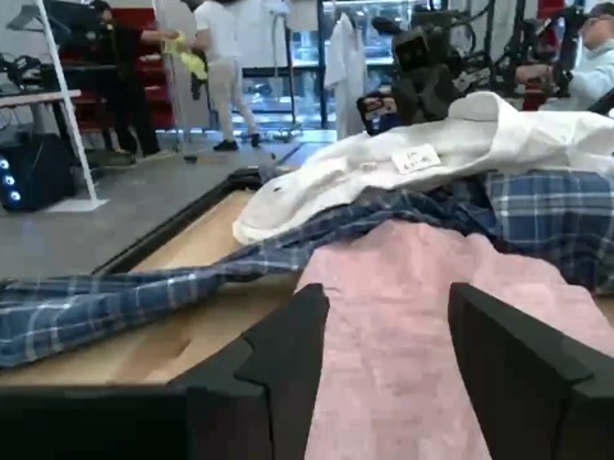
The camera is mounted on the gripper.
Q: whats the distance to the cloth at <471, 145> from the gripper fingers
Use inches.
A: About 17.1 in from the cloth at <471, 145>.
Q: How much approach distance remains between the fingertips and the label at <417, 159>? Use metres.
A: Something like 0.432 m.
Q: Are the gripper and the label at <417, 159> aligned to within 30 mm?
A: No.
